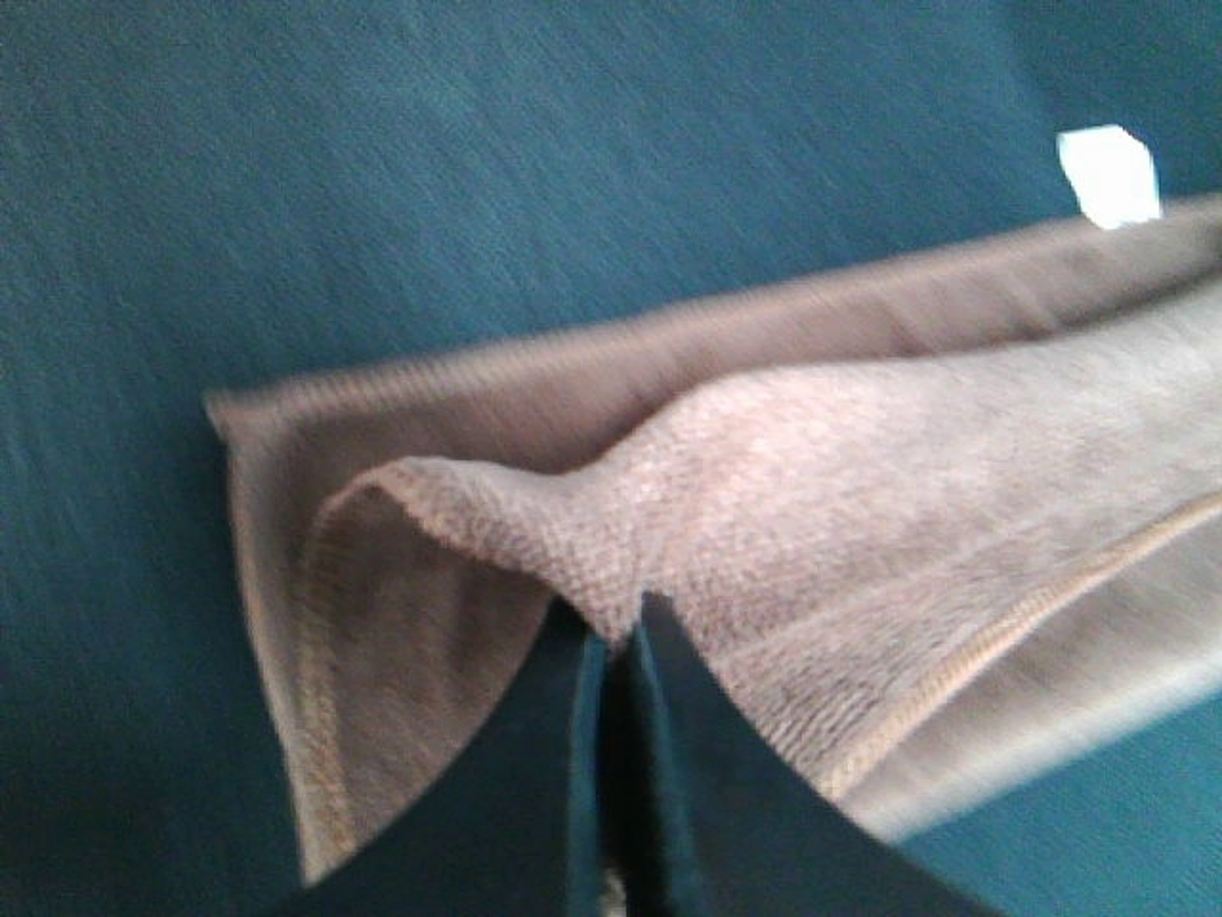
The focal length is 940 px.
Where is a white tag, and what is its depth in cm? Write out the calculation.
Location: (1104, 161)
Edge pixels: (1099, 127), (1120, 224)
Span in pixels = √((1120 − 1099)² + (224 − 127)²) = 99 px
True span ≈ 3.2 cm
Distance = focal length × true span ÷ span in pixels = 940 × 3.2 ÷ 99 = 30.4 cm
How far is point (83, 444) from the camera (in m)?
0.17
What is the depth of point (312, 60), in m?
0.20
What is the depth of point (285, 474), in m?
0.18
